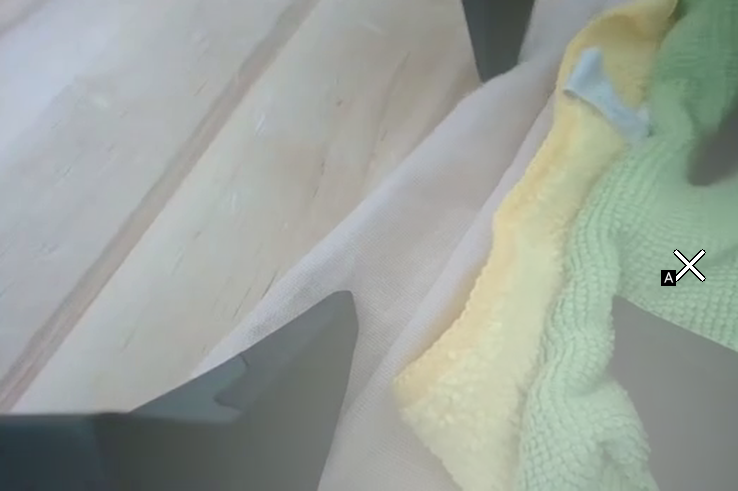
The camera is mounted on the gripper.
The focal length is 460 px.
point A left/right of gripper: right
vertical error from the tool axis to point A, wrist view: up: 1.4 centimetres
